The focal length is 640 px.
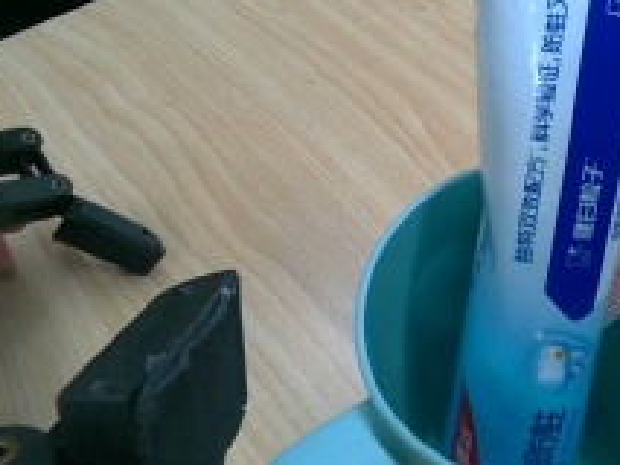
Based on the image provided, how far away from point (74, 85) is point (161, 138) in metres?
0.083

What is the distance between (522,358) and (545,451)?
2.6 centimetres

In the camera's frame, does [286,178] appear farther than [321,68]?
No

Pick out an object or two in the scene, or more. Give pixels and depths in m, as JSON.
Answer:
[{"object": "blue-and-white toothpaste tube", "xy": [571, 143], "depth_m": 0.114}]

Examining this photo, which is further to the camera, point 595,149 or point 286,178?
point 286,178

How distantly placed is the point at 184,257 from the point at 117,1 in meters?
0.242

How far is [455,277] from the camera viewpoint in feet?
0.560

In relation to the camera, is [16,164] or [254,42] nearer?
[16,164]

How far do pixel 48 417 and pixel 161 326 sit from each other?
0.646ft

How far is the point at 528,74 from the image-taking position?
11.5 cm

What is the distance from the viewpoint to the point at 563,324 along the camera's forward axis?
0.124 m

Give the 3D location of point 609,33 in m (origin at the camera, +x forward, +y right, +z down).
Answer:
(0.108, 0.053, -0.036)

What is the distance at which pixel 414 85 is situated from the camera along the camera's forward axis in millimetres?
340

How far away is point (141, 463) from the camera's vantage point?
2.65 inches

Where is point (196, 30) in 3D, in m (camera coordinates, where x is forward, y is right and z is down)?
(0.412, -0.067, -0.124)

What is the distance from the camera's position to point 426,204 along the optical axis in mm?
152

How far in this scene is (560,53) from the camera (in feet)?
0.364

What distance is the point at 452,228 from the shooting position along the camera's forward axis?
0.162 metres
